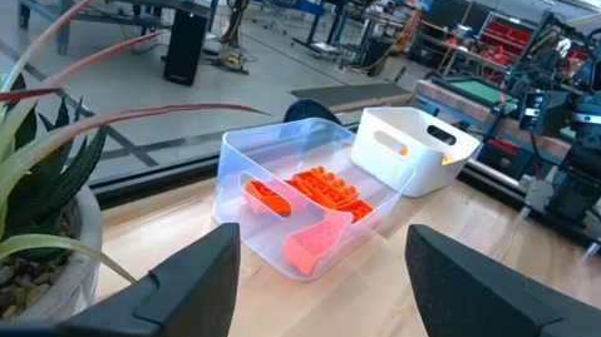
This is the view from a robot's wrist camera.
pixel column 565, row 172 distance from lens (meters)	0.62
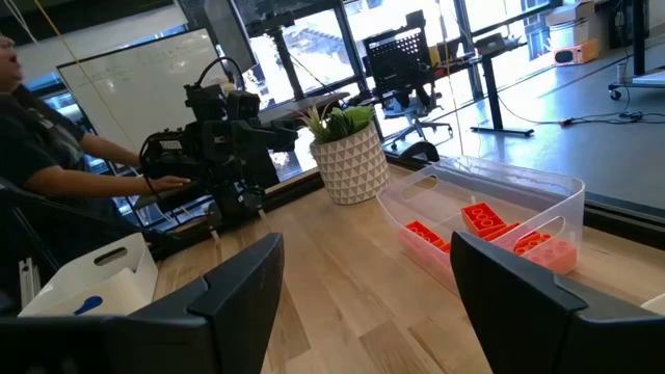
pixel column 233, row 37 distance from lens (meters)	1.24
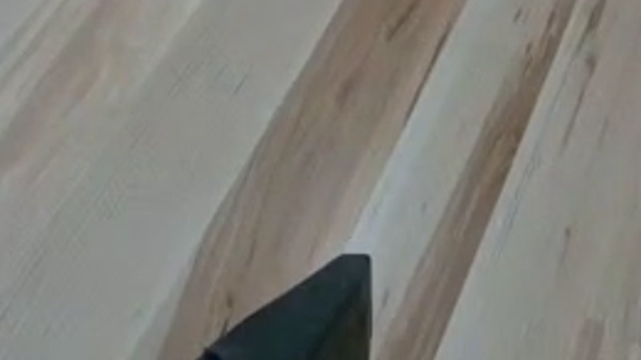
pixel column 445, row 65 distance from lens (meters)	0.31
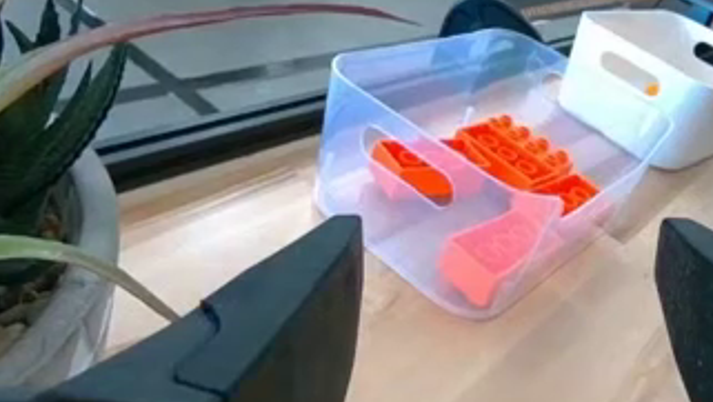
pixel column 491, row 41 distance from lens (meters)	0.47
